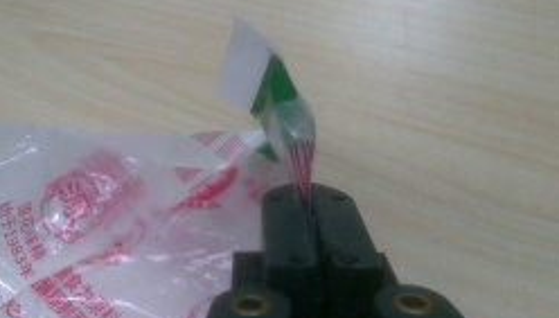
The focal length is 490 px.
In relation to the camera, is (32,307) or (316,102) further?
(316,102)

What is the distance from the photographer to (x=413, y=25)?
241 mm

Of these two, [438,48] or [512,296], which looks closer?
[512,296]

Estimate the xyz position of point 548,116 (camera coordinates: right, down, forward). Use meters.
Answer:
(0.107, -0.017, 0.202)

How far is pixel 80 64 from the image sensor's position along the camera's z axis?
237 millimetres

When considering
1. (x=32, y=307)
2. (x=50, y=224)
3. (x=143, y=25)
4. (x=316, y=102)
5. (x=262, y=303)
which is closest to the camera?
(x=262, y=303)

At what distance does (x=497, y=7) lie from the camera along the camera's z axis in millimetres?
246

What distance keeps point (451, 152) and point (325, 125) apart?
0.165 ft

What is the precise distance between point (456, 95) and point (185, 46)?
0.126 m

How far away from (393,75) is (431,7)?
53 mm

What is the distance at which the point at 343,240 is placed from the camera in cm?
8.7

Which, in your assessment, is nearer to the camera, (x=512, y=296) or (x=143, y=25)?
(x=512, y=296)

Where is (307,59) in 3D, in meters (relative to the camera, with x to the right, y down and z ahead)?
(0.013, -0.045, 0.229)

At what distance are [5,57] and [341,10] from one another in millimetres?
170

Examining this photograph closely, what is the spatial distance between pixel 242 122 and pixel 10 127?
3.99 inches

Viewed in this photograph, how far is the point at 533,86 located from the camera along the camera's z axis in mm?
213

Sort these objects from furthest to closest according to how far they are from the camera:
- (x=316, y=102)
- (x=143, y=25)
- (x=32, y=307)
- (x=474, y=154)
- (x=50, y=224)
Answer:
1. (x=143, y=25)
2. (x=316, y=102)
3. (x=474, y=154)
4. (x=50, y=224)
5. (x=32, y=307)

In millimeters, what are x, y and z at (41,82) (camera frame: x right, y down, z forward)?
(-113, -36, 230)

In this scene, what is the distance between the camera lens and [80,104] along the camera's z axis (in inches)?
8.63

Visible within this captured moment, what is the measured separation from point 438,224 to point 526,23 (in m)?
0.123

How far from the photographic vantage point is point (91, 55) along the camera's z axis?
24.0 cm

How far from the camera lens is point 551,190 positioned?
0.591 ft

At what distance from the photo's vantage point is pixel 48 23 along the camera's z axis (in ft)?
0.845
